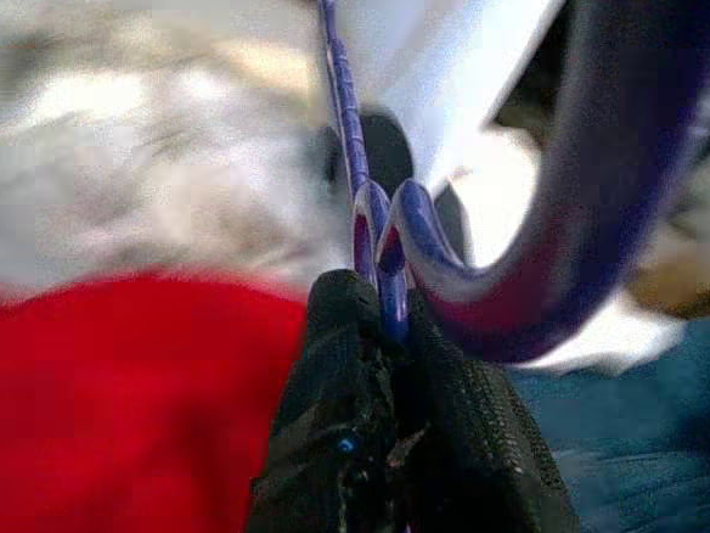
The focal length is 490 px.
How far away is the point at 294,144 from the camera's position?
0.27m

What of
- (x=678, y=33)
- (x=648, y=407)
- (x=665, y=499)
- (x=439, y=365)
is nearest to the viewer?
(x=678, y=33)

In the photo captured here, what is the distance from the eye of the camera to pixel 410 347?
0.239ft

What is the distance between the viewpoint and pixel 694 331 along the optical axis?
275 mm

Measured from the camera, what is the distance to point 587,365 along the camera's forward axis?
0.789ft

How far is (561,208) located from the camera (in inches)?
2.00

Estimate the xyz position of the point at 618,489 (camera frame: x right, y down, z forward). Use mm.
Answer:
(102, 87, 194)

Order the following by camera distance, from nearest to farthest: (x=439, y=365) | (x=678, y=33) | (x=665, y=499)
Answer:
(x=678, y=33) < (x=439, y=365) < (x=665, y=499)

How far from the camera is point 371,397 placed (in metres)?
0.06

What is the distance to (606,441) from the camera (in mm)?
212

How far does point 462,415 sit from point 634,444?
0.20m

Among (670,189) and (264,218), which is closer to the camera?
(670,189)

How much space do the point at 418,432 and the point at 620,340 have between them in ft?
0.73

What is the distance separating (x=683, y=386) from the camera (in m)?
0.25

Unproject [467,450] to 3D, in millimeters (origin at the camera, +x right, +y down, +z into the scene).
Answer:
(13, 22, 58)

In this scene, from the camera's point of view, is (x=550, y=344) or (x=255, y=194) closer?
(x=550, y=344)

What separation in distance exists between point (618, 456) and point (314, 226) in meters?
0.17

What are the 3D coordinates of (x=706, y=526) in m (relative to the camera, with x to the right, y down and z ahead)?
(0.131, 0.097, 0.188)

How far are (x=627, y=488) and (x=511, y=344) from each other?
0.18 m

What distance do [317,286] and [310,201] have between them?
16.5 cm

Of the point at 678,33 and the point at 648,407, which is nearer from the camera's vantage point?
the point at 678,33

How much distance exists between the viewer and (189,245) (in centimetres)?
20.6
